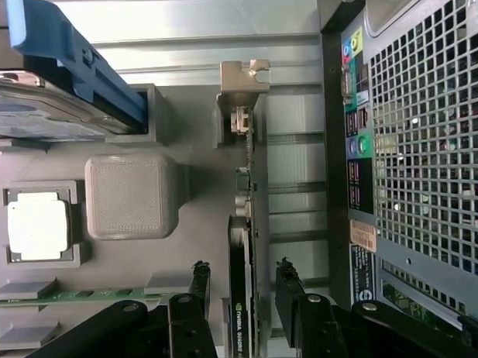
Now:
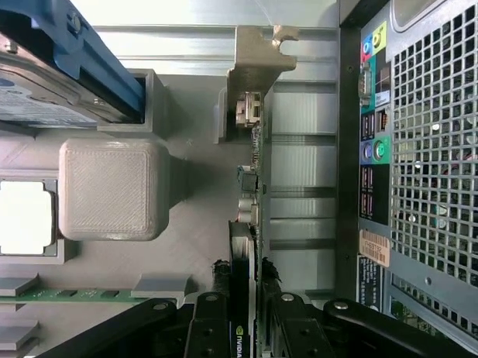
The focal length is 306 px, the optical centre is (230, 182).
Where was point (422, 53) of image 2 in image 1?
[393, 56]
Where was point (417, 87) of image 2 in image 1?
[391, 88]
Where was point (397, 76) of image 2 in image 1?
[373, 77]
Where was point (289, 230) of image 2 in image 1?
[286, 223]
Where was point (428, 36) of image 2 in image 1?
[397, 41]
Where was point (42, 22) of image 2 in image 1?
[65, 61]
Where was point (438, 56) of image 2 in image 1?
[405, 59]
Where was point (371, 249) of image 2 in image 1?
[361, 237]
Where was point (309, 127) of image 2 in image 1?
[299, 126]
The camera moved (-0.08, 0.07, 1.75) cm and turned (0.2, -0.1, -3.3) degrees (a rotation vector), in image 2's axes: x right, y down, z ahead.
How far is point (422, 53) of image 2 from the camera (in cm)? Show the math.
Same point in image 1: (393, 56)
Lens distortion: small
With the camera's turn undone = (393, 56) rotated by (-0.2, 0.1, 3.3) degrees = (400, 67)
Parallax in x = 400 − 422 = -22 px
Pixels from centre = 400 − 230 = 170 px
Depth = (focal length × move right − pixels from centre × move ahead) / parallax = (306 × (-0.08) − 170 × 1.75) / (-22) = (-24.48 − 297.5) / (-22) = -321.98 / (-22) = 14.6 cm
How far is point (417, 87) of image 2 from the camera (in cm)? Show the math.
Same point in image 1: (391, 88)
Lens distortion: small
With the camera's turn undone = (391, 88) rotated by (-0.2, 0.1, 3.3) degrees = (397, 99)
Parallax in x = 397 − 417 = -20 px
Pixels from centre = 397 − 230 = 167 px
Depth = (focal length × move right − pixels from centre × move ahead) / parallax = (306 × (-0.08) − 167 × 1.75) / (-20) = (-24.48 − 292.25) / (-20) = -316.73 / (-20) = 15.8 cm
